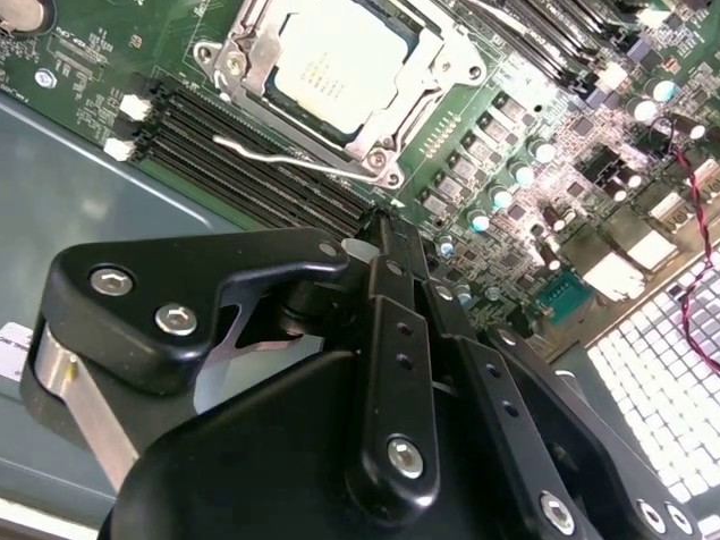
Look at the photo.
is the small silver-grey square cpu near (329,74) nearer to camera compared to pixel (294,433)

no

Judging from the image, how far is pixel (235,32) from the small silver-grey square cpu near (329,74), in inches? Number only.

1.5

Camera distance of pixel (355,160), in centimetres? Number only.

19.8

